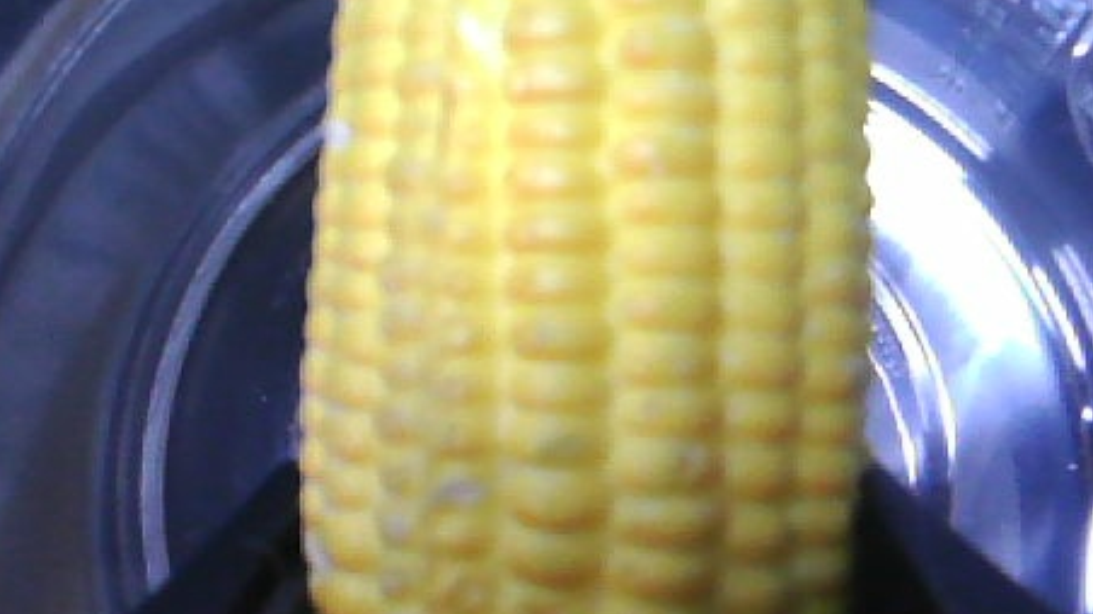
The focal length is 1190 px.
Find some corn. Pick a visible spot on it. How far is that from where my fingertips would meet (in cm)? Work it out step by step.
Where the fingertips would meet: at (579, 542), depth ≈ 11.7 cm
Corn: at (581, 450), depth ≈ 8.6 cm
Forward = object depth - fingertip depth = 8.6 - 11.7 = -3.1 cm
Right of the fingertips ≈ -0.1 cm
Down from the fingertips ≈ -1.5 cm
Distance = sqrt(forward^2 + right^2 + down^2) = sqrt((-3.1)^2 + (-0.1)^2 + (-1.5)^2) = 3.4 cm
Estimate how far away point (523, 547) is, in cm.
8.6
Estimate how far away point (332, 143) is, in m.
0.100
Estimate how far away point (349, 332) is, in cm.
9.4
